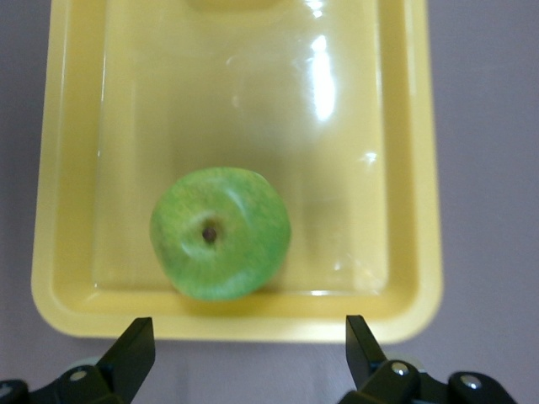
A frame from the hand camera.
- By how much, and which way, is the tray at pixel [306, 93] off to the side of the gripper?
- 38 millimeters to the right
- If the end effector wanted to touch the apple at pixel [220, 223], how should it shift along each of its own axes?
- 15 millimeters to the left, 49 millimeters up and 9 millimeters forward
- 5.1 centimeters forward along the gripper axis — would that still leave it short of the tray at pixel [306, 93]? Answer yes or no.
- Yes
